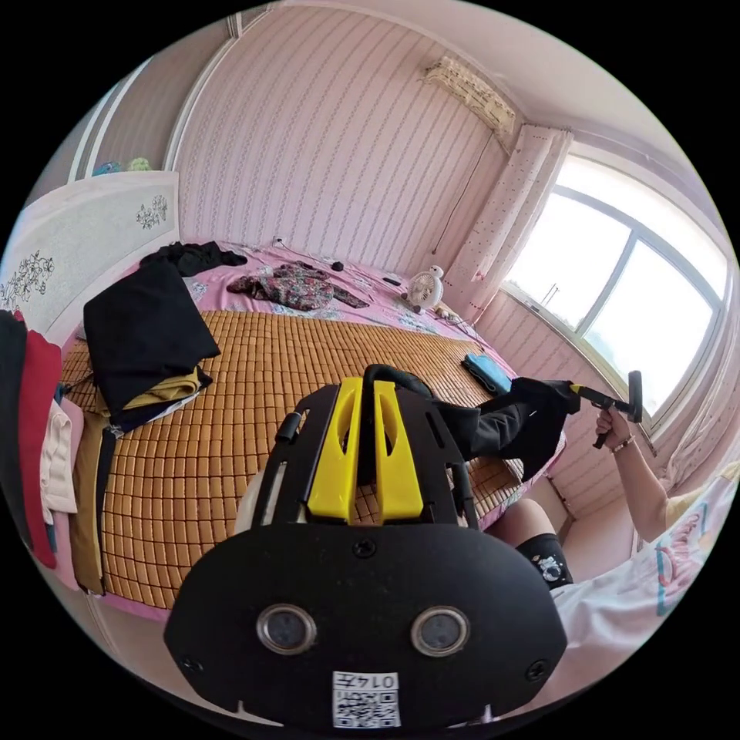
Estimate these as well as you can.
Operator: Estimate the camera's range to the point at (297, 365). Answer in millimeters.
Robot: 657 mm
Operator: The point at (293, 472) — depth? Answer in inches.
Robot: 2.7 in
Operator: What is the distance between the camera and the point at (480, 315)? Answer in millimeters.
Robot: 2107 mm
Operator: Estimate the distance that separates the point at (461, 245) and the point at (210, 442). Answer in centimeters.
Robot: 289.1 cm
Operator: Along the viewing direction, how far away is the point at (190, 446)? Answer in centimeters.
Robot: 34.9 cm
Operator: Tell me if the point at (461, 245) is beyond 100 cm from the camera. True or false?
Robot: true
